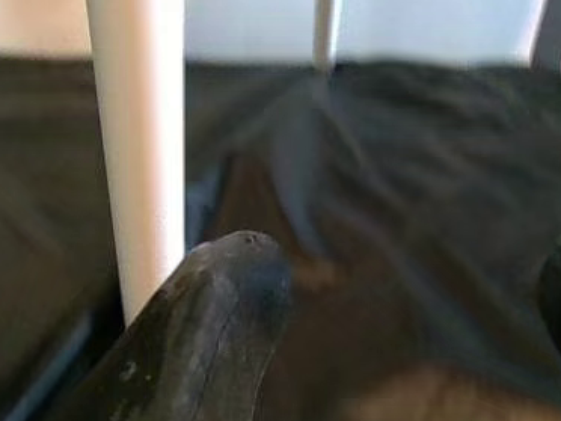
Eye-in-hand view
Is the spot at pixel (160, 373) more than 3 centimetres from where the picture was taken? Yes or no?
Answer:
yes
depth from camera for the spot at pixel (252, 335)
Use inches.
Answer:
about 3.3 inches
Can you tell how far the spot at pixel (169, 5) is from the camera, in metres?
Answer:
about 0.228 metres
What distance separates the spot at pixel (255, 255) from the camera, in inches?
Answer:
about 3.5 inches
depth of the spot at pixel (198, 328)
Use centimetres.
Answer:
about 7.0 centimetres
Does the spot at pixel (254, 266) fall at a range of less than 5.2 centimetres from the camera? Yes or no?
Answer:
no
